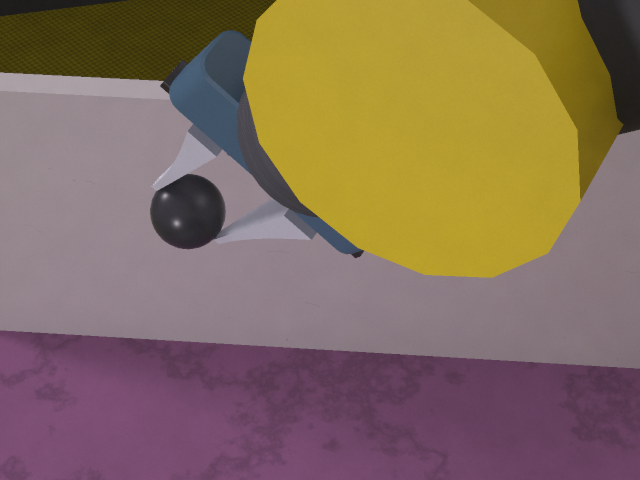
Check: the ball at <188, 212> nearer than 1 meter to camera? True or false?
true

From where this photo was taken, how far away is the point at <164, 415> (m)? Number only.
0.922

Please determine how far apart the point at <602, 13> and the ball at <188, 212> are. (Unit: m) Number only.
0.325

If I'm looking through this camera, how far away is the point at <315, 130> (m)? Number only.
0.346

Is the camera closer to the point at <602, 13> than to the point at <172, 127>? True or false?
true

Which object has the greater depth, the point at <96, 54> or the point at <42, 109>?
point at <96, 54>

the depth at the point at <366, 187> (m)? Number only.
0.351

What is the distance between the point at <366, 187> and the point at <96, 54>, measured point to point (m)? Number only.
2.243

